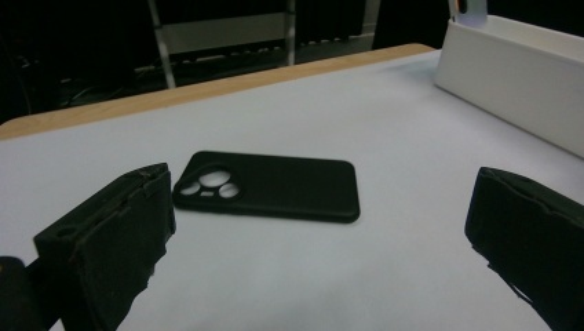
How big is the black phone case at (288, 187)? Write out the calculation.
True span ≈ 16.0 cm
Opposite edges: (181, 178), (358, 193)
Apparent span = √((358 - 181)² + (193 - 178)²) = 178 px
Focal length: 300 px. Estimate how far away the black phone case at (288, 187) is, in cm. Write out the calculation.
Distance from the camera = focal length · true span / apparent span = 300 · 16.0 / 178 = 27.0 cm
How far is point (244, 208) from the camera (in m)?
0.251
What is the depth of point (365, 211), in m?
0.264
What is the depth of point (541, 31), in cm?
40.3
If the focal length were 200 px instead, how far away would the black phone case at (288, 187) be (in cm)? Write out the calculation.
Distance from the camera = focal length · true span / apparent span = 200 · 16.0 / 178 = 18.0 cm
